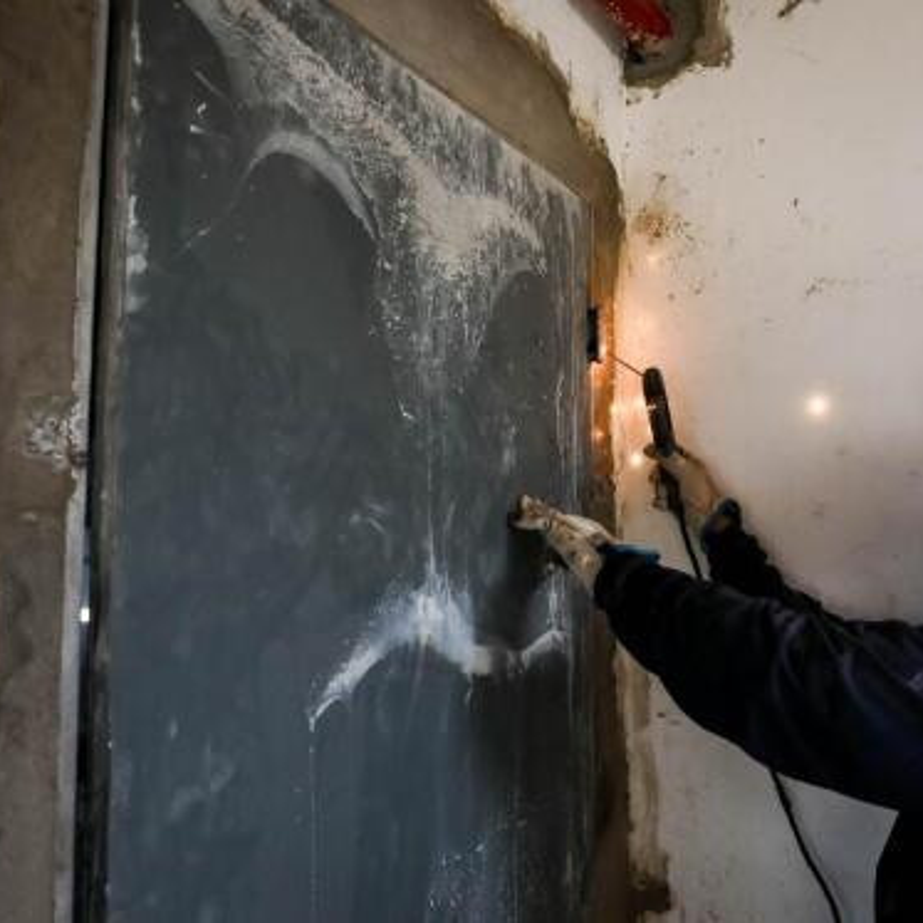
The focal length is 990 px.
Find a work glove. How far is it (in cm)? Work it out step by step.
Pixel: (572, 538)
Endpoints: (515, 510), (656, 560)
Size in pixels = sqrt((656 - 515)^2 + (560 - 510)^2) = 150 px
True size ≈ 17.0 cm
Depth = focal length * true size / size in pixels = 990 * 17.0 / 150 = 112.2 cm
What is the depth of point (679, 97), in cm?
148.9
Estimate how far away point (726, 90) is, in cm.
145.2
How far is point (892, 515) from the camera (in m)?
1.324
